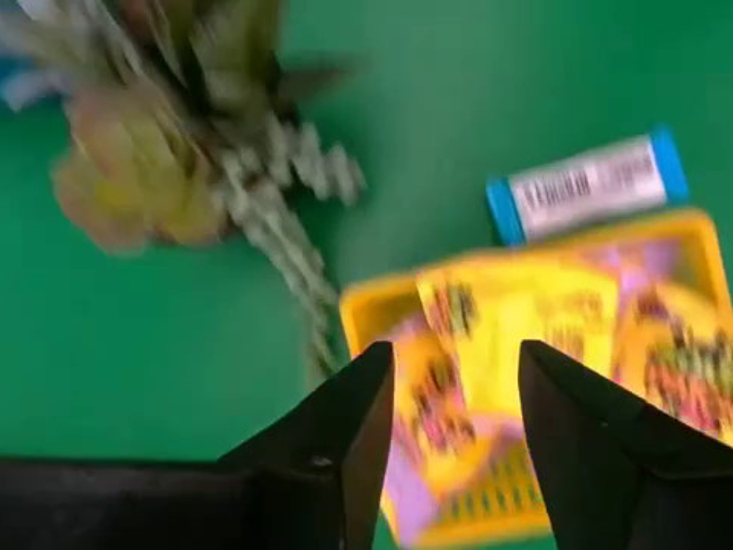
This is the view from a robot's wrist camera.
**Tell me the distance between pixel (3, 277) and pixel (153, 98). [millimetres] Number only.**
178

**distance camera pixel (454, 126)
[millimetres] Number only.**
258

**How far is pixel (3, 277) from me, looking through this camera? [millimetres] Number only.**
295

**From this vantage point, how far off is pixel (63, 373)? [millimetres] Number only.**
292

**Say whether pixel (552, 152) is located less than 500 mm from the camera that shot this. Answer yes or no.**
yes

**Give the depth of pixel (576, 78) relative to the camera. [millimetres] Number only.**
247

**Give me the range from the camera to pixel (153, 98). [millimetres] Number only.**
194

